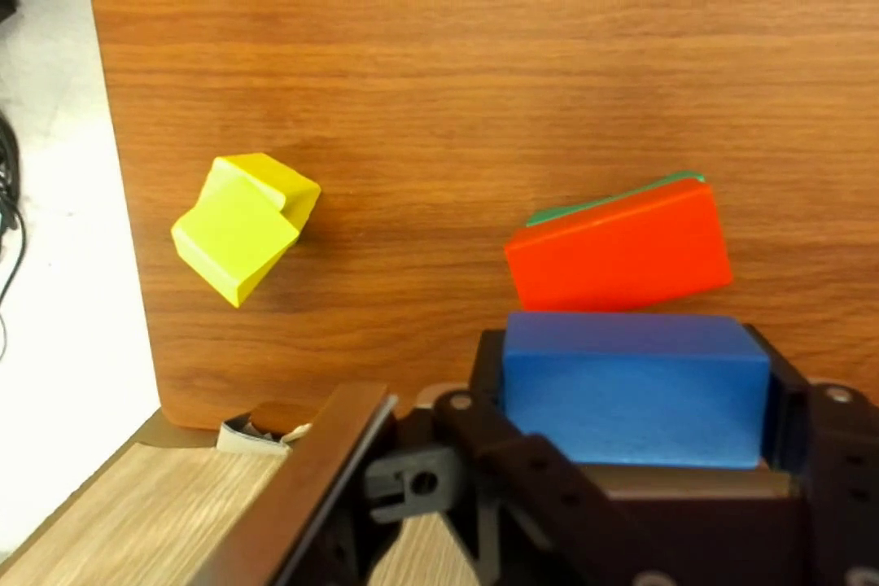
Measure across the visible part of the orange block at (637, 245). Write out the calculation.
Actual size ≈ 6.0 cm
Edge pixels: (513, 279), (720, 224)
Apparent size = √((720 - 513)² + (279 - 224)²) = 214 px
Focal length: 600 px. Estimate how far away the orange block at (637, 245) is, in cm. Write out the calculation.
Depth = focal length · actual size / apparent size = 600 · 6.0 / 214 = 16.8 cm
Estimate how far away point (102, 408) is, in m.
1.159
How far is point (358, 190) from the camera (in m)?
0.238
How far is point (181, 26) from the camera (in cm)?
23.0
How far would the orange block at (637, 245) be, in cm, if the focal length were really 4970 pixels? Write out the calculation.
Depth = focal length · actual size / apparent size = 4970 · 6.0 / 214 = 139.3 cm
